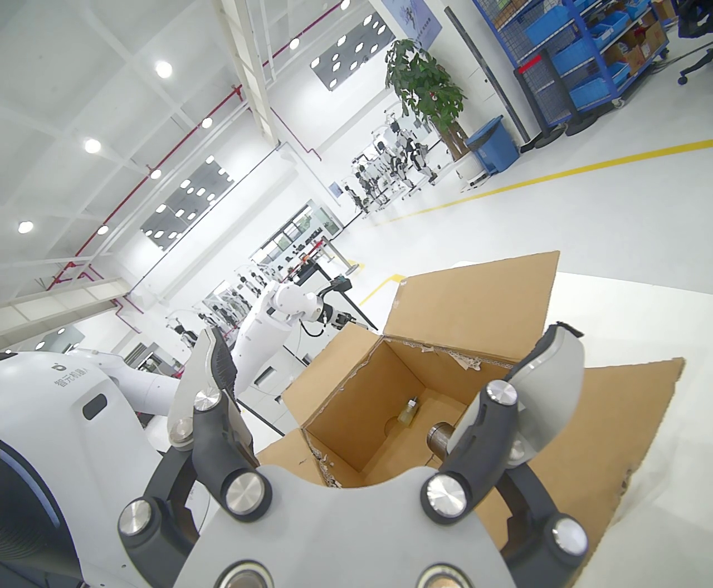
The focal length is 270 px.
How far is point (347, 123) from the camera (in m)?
5.80
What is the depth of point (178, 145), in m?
5.21
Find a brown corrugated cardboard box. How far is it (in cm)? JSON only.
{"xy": [457, 329], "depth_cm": 35.9}
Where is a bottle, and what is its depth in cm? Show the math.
Location: (407, 415)
Edge pixels: (402, 423), (415, 397)
Size in the image = √((415 − 402)² + (423 − 397)²) = 29 px
Actual size ≈ 5.4 cm
Depth = focal length × actual size ÷ size in the image = 270 × 5.4 ÷ 29 = 50.3 cm
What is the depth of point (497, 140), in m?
2.90
